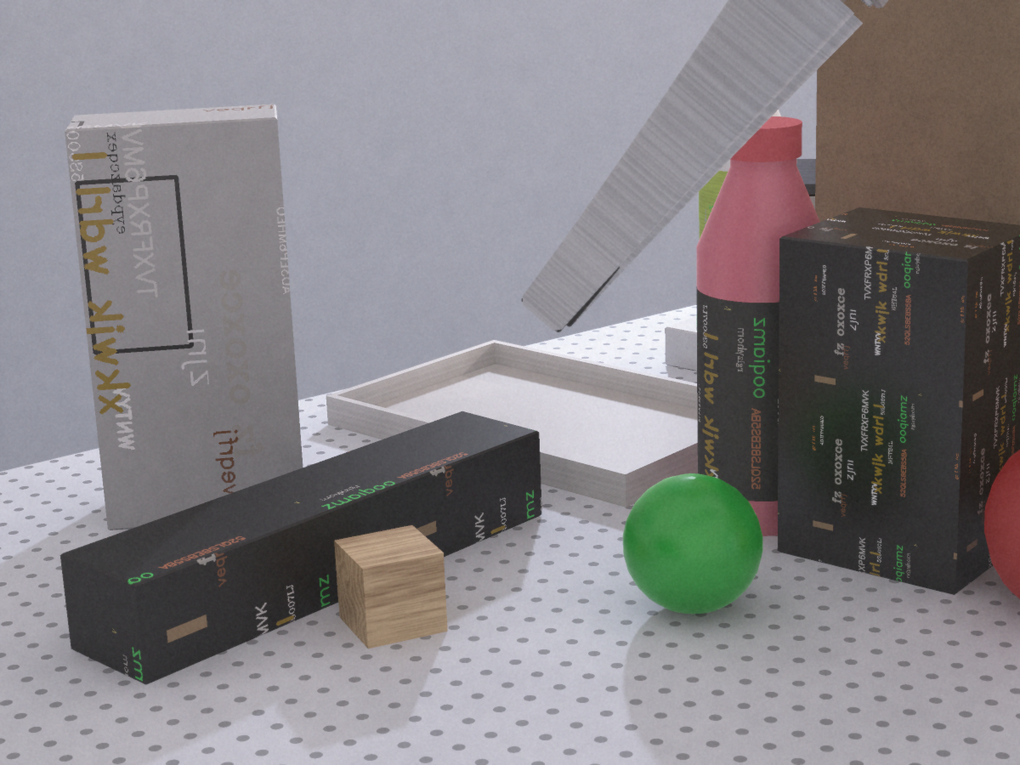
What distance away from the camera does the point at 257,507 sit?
0.690 meters

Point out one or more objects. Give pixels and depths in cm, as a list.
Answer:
- box [896, 391]: 67.6 cm

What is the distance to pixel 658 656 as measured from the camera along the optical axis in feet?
2.109

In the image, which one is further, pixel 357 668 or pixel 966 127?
pixel 966 127

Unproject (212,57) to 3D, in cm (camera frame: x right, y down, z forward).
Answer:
(-49.6, -54.1, 306.3)

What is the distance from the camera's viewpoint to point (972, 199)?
750 mm

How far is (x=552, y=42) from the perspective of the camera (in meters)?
3.085

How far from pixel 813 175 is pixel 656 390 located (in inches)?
5.10

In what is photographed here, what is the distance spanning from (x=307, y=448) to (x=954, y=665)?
1.155 ft

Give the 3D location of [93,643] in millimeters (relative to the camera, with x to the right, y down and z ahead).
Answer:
(-147, 92, 652)

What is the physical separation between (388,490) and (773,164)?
0.195 metres

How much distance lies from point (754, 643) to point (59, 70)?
261.9cm

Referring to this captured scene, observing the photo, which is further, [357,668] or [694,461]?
[694,461]

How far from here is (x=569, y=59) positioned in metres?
3.095

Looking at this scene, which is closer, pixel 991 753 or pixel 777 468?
pixel 991 753

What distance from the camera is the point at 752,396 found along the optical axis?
728 mm

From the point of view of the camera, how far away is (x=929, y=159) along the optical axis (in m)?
0.764

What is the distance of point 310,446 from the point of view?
0.872 meters
